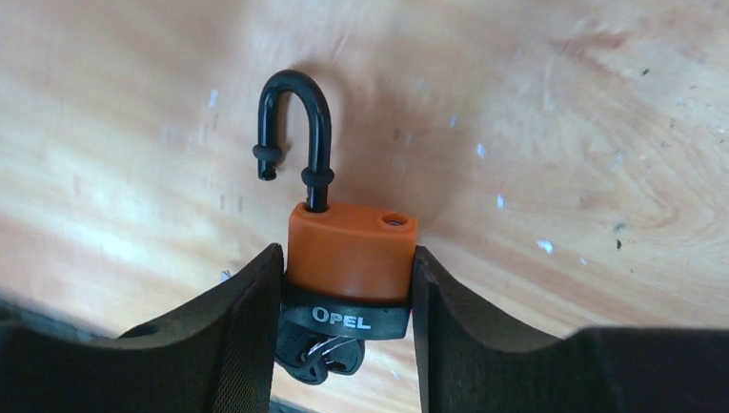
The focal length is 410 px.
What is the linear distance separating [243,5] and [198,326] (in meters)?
0.101

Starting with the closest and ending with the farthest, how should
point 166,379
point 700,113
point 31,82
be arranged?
point 166,379 → point 700,113 → point 31,82

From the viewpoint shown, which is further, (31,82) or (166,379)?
(31,82)

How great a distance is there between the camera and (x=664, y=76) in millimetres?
124

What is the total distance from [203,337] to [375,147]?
9.2 cm

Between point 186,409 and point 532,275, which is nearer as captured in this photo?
point 186,409

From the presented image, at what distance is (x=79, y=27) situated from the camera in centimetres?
13.8

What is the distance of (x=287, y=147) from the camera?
149mm

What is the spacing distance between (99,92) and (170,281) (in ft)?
0.278

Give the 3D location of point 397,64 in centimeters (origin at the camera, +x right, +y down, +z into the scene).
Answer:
(1.1, -4.6, 13.2)

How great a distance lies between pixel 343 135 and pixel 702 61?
113 mm

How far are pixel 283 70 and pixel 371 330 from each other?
8.9cm

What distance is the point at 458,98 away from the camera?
0.134 metres

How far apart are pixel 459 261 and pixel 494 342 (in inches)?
3.95

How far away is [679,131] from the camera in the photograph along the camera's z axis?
0.131 metres

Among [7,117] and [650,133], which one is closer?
[650,133]

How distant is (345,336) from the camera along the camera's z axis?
0.138m

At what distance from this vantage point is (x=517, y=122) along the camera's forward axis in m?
0.136

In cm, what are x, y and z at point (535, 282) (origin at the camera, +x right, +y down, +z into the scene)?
(6.8, 3.0, 16.3)

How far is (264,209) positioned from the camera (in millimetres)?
162

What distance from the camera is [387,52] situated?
13.0cm

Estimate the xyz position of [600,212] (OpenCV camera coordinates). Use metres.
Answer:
(0.085, 0.002, 0.146)

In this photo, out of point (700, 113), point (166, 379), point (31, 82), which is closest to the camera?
point (166, 379)
